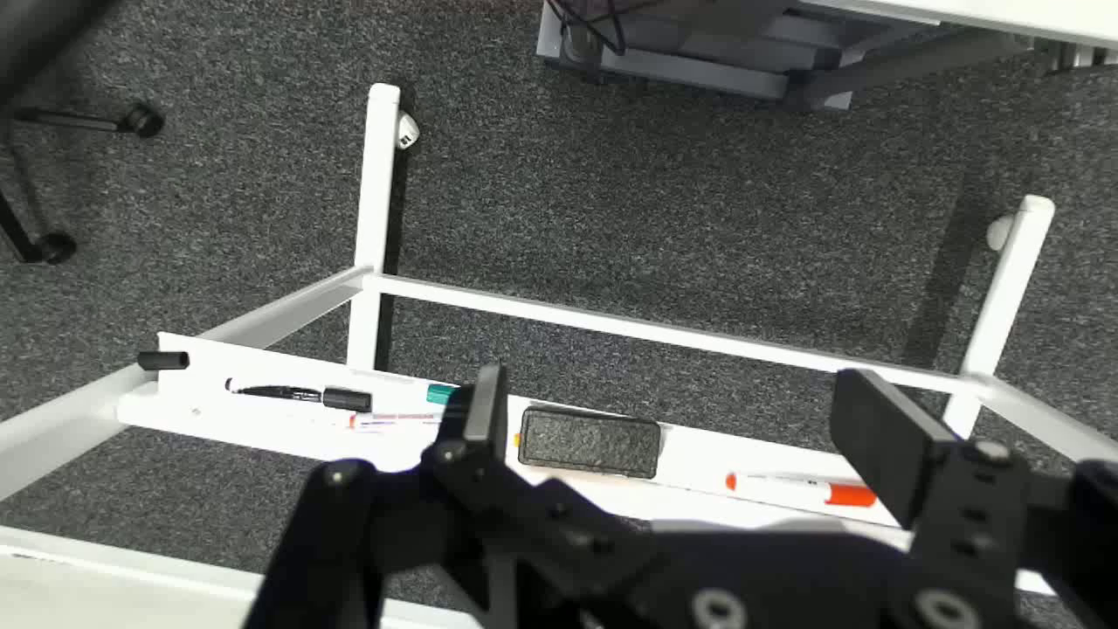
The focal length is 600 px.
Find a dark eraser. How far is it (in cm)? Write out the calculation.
Location: (572, 439)
Opposite edges: (521, 433), (659, 450)
Apparent size = √((659 − 521)² + (450 − 433)²) = 139 px
True size ≈ 12.5 cm
Depth = focal length × true size / apparent size = 600 × 12.5 / 139 = 54.0 cm
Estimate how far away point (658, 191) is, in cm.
127.7
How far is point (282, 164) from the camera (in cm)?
131.2
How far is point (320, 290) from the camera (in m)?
1.003
